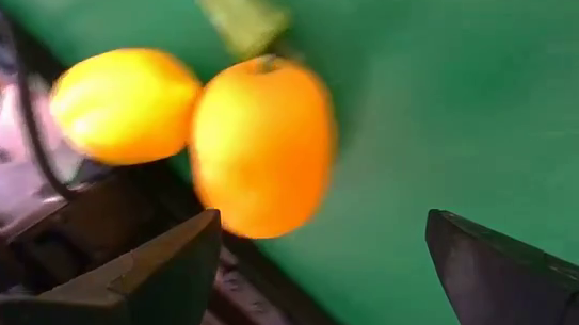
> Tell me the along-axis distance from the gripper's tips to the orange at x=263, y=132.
about 2.2 cm
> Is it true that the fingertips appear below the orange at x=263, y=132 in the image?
yes
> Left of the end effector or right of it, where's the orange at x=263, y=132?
left
